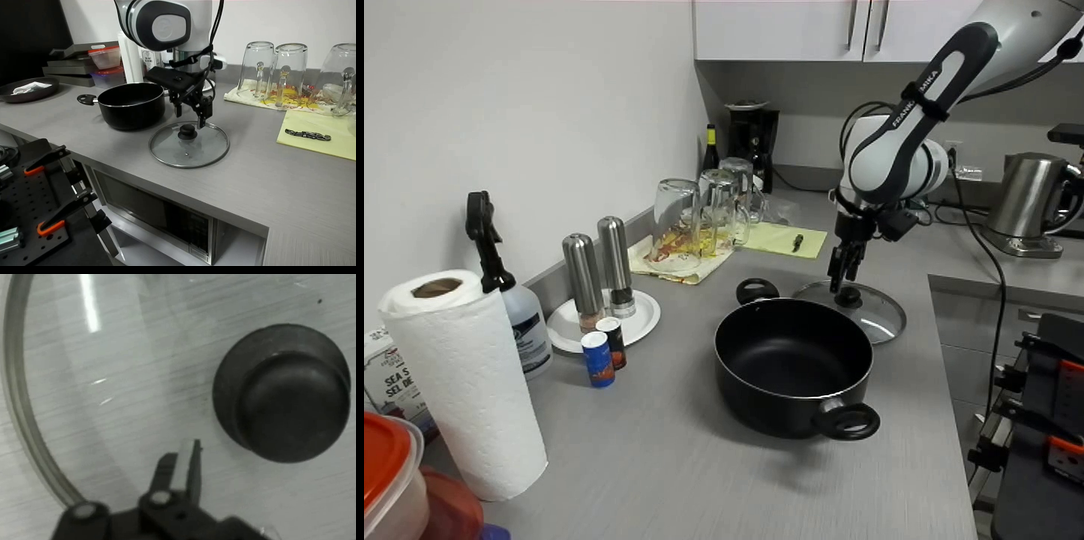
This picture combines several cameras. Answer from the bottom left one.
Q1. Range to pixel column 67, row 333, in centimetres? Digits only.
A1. 20.8

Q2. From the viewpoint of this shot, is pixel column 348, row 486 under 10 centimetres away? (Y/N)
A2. N

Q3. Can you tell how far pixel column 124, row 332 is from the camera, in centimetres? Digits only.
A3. 20.7

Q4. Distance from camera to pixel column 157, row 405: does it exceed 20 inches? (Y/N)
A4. N

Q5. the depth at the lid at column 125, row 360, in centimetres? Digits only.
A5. 21.2

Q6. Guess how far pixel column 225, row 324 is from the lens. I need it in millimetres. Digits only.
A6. 204

